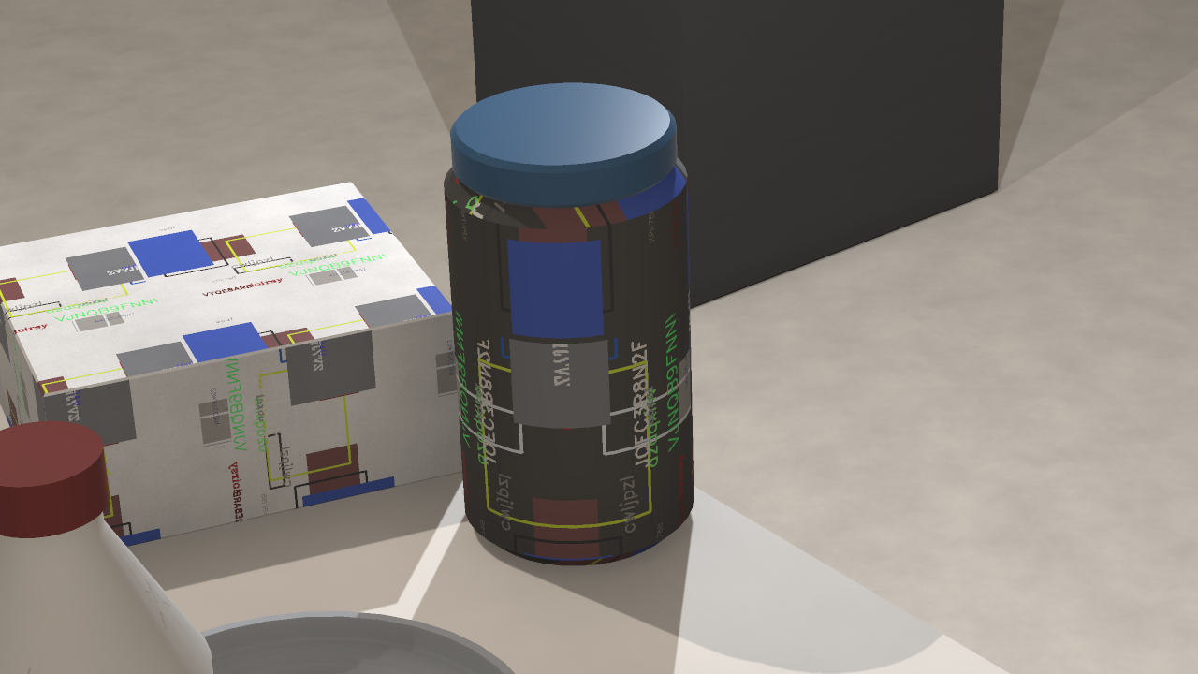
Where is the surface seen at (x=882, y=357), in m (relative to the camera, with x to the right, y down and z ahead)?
(0.259, 0.018, 2.473)

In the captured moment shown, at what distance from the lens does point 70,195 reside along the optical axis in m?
2.868

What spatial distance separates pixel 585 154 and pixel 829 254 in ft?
5.963

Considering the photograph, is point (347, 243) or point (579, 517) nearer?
point (579, 517)

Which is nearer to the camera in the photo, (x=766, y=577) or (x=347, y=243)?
(x=766, y=577)

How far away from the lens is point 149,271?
992 mm

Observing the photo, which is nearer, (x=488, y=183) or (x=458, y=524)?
(x=488, y=183)

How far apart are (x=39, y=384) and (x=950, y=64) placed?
1865mm

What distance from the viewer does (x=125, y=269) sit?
39.15 inches

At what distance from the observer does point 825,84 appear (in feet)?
8.461

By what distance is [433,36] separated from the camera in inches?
128.33

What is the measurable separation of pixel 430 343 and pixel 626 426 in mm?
95

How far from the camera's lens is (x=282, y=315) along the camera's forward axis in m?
0.955

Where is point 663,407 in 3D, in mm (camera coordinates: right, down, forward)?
(21, 24, 904)

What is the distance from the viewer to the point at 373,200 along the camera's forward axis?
2827 mm

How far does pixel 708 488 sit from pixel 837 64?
1.684ft

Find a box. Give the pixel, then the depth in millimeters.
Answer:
(235,358), 929 millimeters

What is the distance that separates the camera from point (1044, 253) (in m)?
2.658
